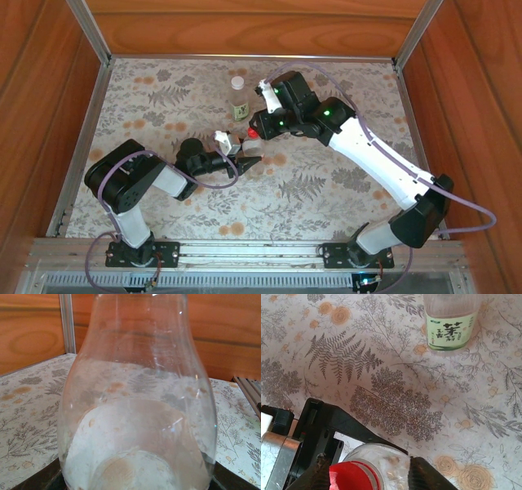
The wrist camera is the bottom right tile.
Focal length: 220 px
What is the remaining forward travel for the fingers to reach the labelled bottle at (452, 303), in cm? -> Approx. 18cm
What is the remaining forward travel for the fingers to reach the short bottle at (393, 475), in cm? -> Approx. 4cm
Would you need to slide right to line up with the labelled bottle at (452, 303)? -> Yes
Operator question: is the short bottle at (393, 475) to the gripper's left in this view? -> No
